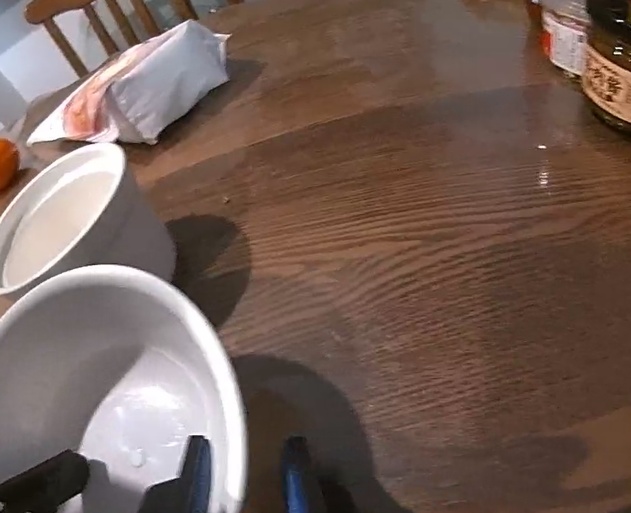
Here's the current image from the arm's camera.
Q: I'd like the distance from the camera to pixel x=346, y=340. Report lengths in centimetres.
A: ~15.6 cm
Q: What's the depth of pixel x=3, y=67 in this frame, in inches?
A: ~42.5 in
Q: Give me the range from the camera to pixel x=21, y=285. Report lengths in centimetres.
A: ~13.2 cm
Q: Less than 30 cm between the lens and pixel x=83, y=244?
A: Yes
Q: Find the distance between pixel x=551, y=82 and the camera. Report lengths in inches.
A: ~9.1 in
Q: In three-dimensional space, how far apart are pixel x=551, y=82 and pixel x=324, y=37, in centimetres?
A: ~18.5 cm
